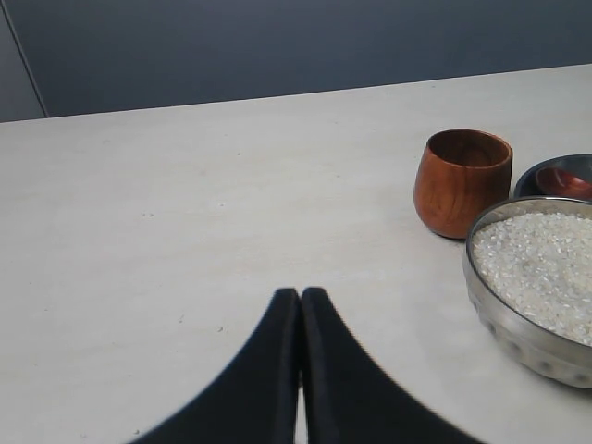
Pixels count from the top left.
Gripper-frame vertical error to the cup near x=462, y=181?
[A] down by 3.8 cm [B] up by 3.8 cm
[A] down by 3.8 cm
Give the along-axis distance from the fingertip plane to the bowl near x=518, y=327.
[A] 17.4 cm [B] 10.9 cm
[B] 10.9 cm
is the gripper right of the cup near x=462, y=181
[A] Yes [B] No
[B] No
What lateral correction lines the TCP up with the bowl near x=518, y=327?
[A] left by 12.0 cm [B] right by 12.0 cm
[B] right by 12.0 cm
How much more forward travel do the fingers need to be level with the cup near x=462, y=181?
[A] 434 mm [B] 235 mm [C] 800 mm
[B] 235 mm
